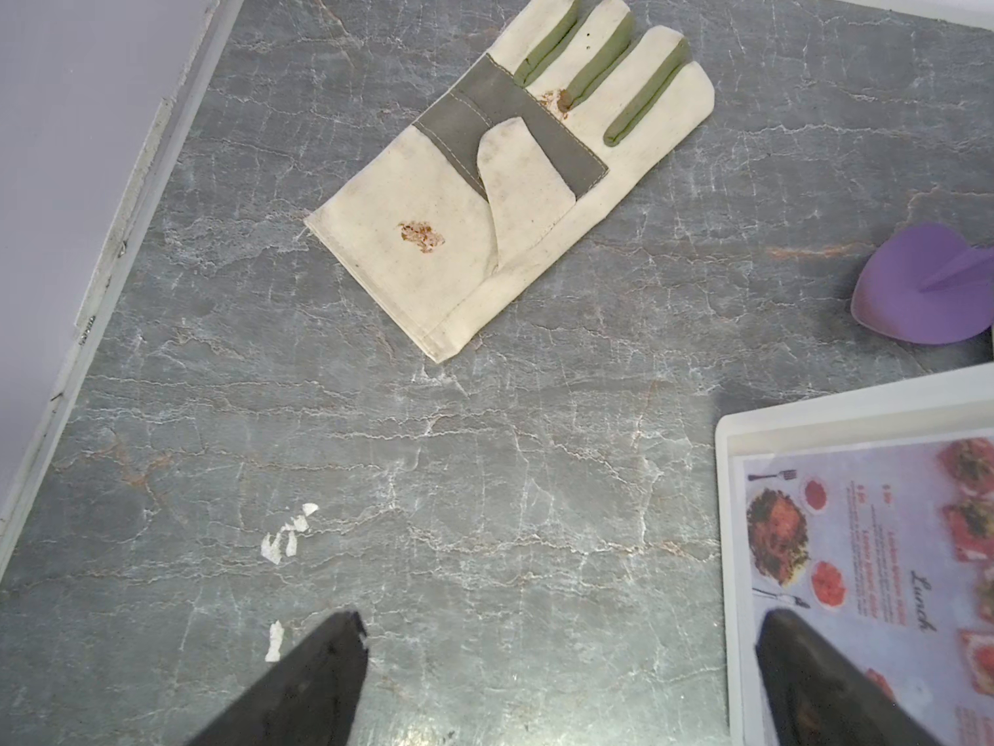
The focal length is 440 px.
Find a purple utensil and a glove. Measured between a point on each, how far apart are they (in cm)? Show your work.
Purple utensil: at (923, 296), depth ≈ 26.7 cm
Glove: at (565, 113), depth ≈ 29.6 cm
Gap in the image plane ≈ 24.7 cm
Depth gap = 29.6 - 26.7 = 2.9 cm
Distance = sqrt(gap in the image plane^2 + depth gap^2) = sqrt(24.7^2 + 2.9^2) = 24.9 cm
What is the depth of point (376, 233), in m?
0.28
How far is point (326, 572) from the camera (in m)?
0.25
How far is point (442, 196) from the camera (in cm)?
28.8
